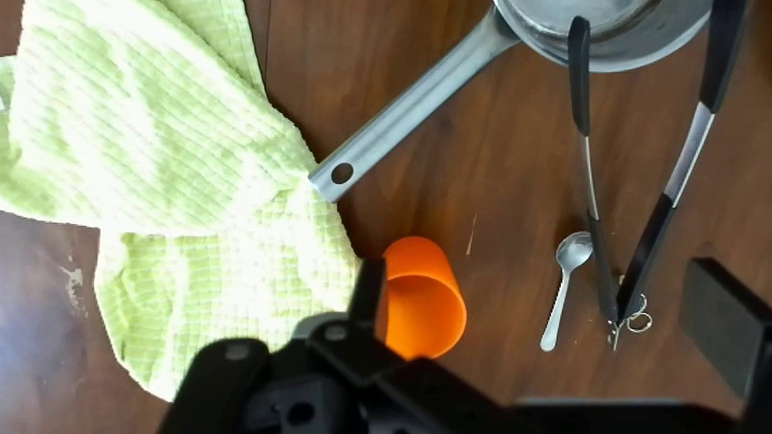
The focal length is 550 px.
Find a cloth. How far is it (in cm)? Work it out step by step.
Pixel: (139, 147)
Endpoints: (4, 210), (267, 103)
Apparent size = √((267 − 4)² + (210 − 103)²) = 284 px
Real size ≈ 21.9 cm
Distance = focal length × real size / apparent size = 550 × 21.9 / 284 = 42.4 cm
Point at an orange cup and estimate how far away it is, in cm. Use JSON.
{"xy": [425, 300], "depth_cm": 46.7}
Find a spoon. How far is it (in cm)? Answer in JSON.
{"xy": [574, 251], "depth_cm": 46.2}
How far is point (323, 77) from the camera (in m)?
0.407
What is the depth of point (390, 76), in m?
0.408
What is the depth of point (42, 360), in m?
0.498
